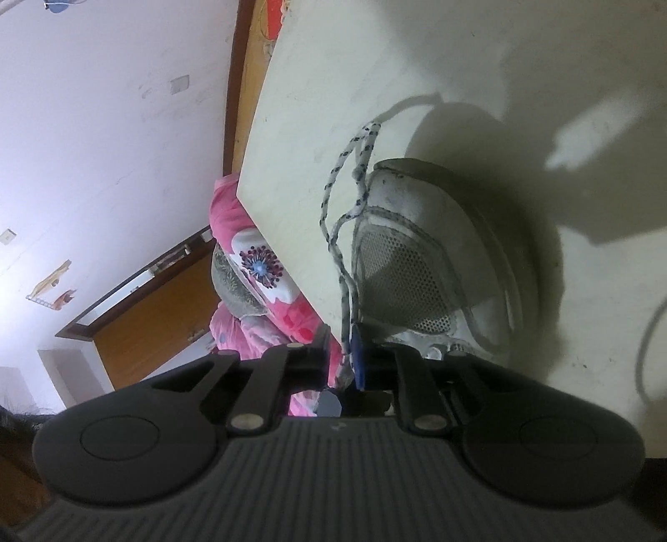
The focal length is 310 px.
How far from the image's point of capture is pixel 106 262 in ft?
6.07

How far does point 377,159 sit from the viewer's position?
189 mm

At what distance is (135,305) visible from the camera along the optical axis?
2867mm

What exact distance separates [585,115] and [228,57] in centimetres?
149.0

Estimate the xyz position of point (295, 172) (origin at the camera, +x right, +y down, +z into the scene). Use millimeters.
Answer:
(-38, -79, 274)

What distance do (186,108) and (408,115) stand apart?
1509 mm

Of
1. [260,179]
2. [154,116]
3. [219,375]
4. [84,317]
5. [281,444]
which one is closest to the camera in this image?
[281,444]

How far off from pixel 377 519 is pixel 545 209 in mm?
138

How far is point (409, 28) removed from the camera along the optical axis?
0.12 meters

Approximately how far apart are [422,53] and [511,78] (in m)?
0.05

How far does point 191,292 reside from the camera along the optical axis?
10.217 feet

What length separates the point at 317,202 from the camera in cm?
27.3

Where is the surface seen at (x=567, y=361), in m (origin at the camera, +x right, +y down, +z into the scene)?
(0.141, 0.062, 0.146)

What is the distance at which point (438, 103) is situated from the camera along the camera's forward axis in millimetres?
133

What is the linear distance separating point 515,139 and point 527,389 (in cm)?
10.4

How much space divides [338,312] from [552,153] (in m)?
0.30

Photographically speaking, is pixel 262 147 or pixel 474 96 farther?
pixel 262 147

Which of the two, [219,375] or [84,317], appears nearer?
[219,375]

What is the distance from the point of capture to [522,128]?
108 mm

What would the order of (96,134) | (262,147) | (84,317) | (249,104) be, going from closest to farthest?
(262,147) < (96,134) < (249,104) < (84,317)

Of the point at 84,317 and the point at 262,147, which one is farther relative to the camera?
the point at 84,317

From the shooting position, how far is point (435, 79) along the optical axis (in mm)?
126

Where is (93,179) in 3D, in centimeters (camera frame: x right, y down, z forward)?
(-120.9, -39.9, 116.2)
